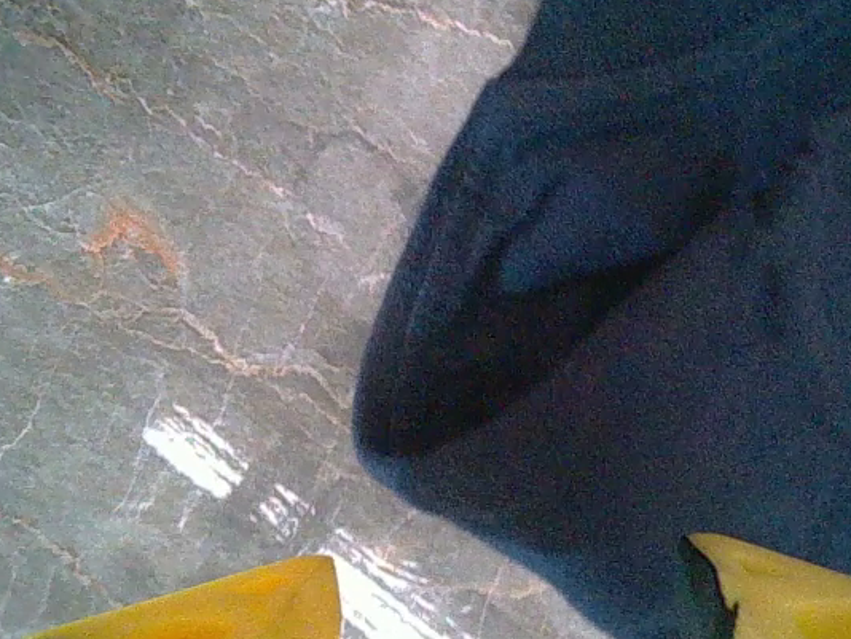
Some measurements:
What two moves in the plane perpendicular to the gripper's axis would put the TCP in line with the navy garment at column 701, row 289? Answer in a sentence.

To line the gripper up with the navy garment at column 701, row 289 in its own frame, it should move 0.04 m to the right and 0.03 m up.

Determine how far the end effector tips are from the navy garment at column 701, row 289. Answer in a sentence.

The distance separating the navy garment from the fingertips is 0.07 m.

